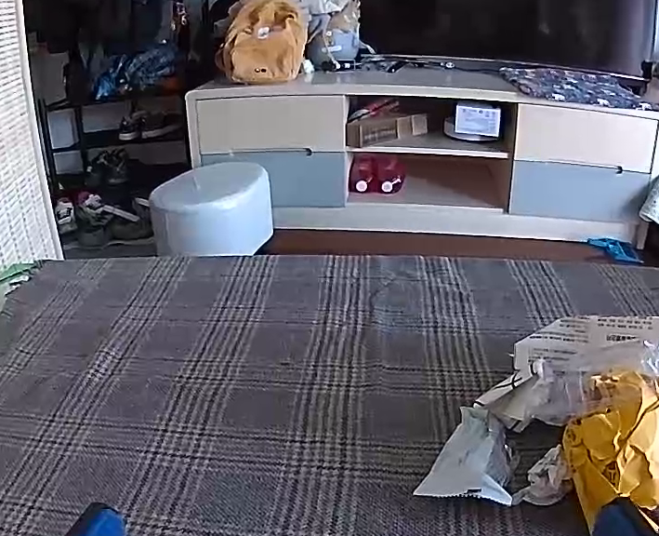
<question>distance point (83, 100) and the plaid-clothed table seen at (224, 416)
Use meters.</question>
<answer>Somewhere around 1.91 m.</answer>
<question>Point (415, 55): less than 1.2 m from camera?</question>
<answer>nope</answer>
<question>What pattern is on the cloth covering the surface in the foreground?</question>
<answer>Grey plaid with dark and light lines</answer>
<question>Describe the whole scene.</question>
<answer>A cloth-covered surface fills the foreground, with crumpled packaging lying on its right side. Behind it are a low TV cabinet with a screen and bags on top, and a round white stool. A rack of shoes stands on the left.</answer>
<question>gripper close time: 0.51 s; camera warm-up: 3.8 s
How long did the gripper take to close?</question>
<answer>The gripper took 0.51 s to close.</answer>
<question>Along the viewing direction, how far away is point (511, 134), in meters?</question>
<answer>1.60 m, roughly.</answer>
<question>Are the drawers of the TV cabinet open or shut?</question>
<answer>The drawers of the TV cabinet are shut.</answer>
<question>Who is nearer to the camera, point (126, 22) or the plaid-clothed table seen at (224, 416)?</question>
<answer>The plaid-clothed table seen at (224, 416).</answer>
